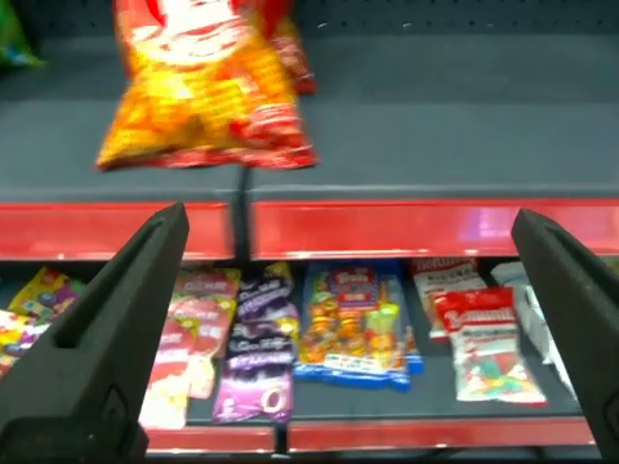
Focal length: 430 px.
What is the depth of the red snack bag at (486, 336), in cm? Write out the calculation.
Real size ≈ 15.5 cm
Opposite edges: (475, 290), (501, 399)
Apparent size = √((501 - 475)² + (399 - 290)²) = 112 px
Distance = focal length · real size / apparent size = 430 · 15.5 / 112 = 59.5 cm
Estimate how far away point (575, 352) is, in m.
0.097
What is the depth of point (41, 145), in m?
0.314
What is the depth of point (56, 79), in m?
0.394
